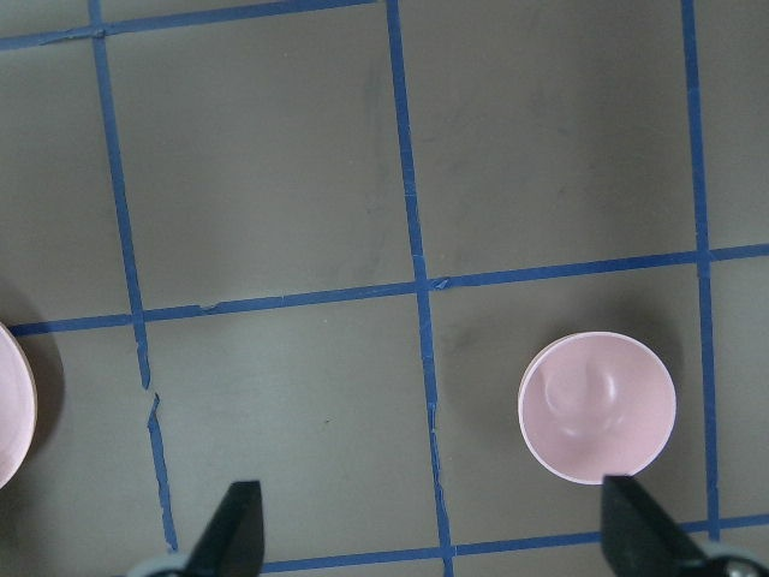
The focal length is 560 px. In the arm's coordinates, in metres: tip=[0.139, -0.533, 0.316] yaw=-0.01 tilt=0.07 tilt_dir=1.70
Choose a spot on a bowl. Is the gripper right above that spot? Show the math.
Bowl: at (596, 393)
Where the gripper would land: (408, 345)
Offset right in the picture ≈ 0.155 m
Offset up in the picture ≈ -0.044 m
Picture right, in the arm's axes = (cos(yaw), sin(yaw)) = (cos(-0.01), sin(-0.01)) = (1.000, -0.010)
Picture up, in the arm's axes = (-sin(yaw), cos(yaw)) = (0.010, 1.000)
Move = offset right × picture right + offset up × picture up = 0.155 × (1.000, -0.010) + (-0.044) × (0.010, 1.000) = (0.155, -0.046) m
Goal = tip + move = (0.139, -0.533) + (0.155, -0.046) = (0.294, -0.579) m
Length of the move = √(0.155² + (-0.046)²) = 0.162 m
Lined up (within 0.02 m)? 0.162 ≥ 0.02, so no
